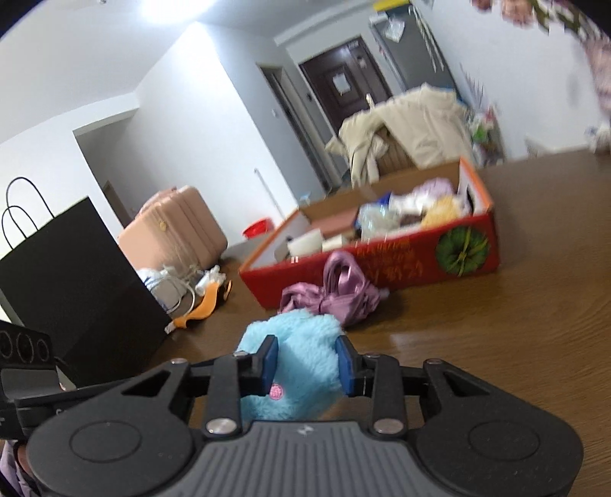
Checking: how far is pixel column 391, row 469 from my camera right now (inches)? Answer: 1.7in or so.
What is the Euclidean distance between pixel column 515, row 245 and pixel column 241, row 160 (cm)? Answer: That's roughly 293.4cm.
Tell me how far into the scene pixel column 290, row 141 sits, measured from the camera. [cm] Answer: The camera is 309.5cm from pixel column 290, row 141.
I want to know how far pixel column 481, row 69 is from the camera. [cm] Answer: 111.0cm, roughly.
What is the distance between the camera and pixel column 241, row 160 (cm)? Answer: The camera is 278.1cm from pixel column 241, row 160.
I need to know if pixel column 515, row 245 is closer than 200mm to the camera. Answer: no
